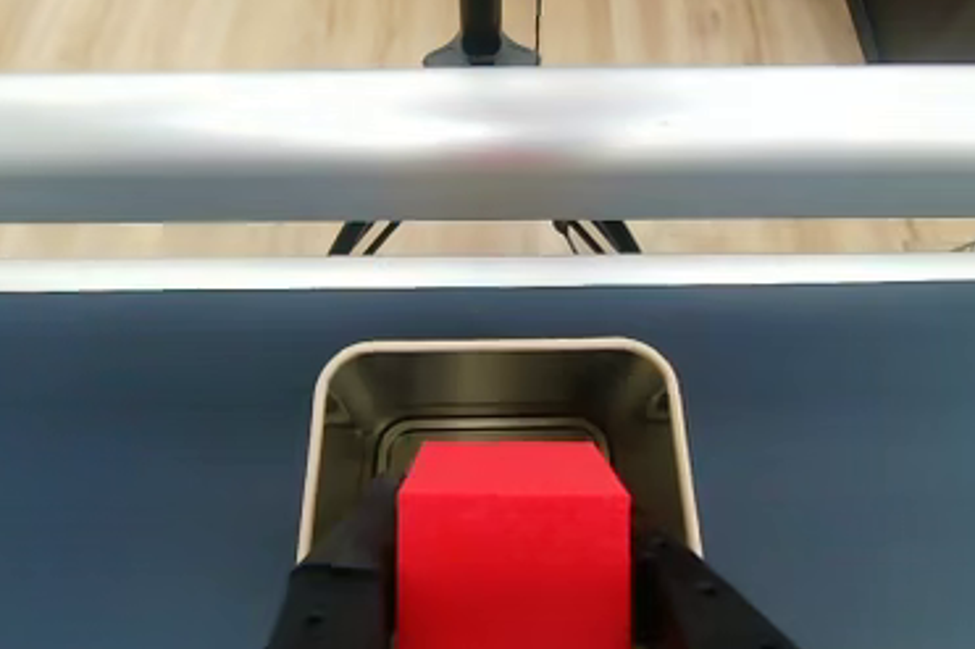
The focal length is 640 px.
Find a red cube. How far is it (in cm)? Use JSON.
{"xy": [511, 584], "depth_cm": 11.1}
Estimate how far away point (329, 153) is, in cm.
17.4
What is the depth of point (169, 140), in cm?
17.4
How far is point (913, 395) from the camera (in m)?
0.232
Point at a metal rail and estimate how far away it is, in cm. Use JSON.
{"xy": [500, 145], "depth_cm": 17.4}
